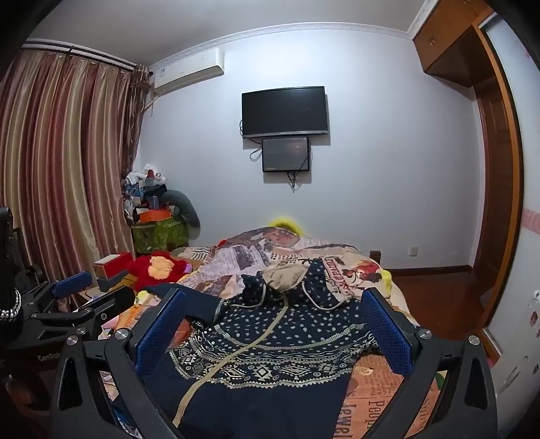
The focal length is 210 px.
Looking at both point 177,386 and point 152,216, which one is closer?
point 177,386

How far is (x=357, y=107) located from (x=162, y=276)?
1871 mm

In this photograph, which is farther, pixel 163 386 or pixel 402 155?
pixel 402 155

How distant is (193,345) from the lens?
0.438 meters

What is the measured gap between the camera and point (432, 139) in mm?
1366

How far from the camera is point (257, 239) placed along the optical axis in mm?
1088

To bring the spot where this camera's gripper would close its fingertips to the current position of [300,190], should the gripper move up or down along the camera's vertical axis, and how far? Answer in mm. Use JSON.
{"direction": "up", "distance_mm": 358}

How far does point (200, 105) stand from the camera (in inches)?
68.82

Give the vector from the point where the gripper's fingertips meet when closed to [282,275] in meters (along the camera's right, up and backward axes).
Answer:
(0.030, -0.105, -0.472)

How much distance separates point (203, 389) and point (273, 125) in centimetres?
177.5

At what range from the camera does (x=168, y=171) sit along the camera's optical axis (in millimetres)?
1976

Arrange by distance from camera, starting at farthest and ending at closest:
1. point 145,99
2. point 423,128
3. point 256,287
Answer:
point 145,99, point 423,128, point 256,287

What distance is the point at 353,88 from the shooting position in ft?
4.699

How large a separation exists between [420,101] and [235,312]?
220.6cm

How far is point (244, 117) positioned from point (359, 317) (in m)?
1.758

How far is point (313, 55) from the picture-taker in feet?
4.637

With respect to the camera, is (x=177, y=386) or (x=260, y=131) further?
(x=260, y=131)

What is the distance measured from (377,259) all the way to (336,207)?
719mm

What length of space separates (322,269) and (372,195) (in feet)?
4.307

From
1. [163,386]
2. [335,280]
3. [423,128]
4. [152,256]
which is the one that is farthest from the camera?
[423,128]

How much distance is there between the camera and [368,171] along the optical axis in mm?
1596

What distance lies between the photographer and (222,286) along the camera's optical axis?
73.0 cm

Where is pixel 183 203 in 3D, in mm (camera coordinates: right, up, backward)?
(-849, 229, -1834)

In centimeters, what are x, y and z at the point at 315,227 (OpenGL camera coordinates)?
(37.7, -0.2, -181.7)

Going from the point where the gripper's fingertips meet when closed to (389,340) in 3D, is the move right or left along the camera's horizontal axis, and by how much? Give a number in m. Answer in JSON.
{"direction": "right", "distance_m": 0.056}

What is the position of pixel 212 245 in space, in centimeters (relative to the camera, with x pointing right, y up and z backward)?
(-61.8, -18.3, -207.0)

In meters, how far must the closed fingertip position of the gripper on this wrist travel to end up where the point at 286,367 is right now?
0.248
